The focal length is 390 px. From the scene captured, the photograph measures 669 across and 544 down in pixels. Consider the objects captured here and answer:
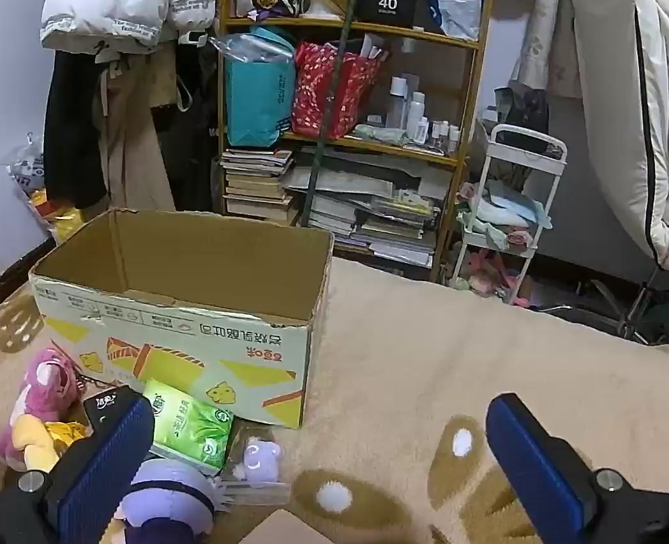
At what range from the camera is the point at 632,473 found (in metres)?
0.274

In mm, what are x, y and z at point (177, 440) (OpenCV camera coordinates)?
(-113, 121, 248)

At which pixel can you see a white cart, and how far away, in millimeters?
(507,204), 933 millimeters

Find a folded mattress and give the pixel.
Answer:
[648,69]

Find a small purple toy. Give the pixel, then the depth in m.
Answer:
(257,458), 0.267 m

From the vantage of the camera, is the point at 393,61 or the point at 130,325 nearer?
the point at 130,325

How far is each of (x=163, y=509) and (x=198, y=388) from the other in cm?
10.9

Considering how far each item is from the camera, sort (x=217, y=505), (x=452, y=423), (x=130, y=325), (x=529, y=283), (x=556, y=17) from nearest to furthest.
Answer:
(x=217, y=505) < (x=130, y=325) < (x=452, y=423) < (x=556, y=17) < (x=529, y=283)

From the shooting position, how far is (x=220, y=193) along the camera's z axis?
1160 mm

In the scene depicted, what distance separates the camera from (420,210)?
1102 millimetres

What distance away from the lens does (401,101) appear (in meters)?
1.026

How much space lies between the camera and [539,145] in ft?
2.544

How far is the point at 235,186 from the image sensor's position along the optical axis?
3.685 ft

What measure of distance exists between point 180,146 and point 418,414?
1.091 meters

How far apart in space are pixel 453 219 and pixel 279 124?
1.805ft

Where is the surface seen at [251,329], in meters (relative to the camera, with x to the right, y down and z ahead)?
(-0.053, 0.037, 0.249)

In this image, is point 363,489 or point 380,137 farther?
point 380,137

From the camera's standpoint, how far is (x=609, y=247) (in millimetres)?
1224

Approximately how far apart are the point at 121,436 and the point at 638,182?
860 mm

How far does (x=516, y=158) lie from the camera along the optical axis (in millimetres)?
795

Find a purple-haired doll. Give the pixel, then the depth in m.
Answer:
[166, 523], 0.192 m
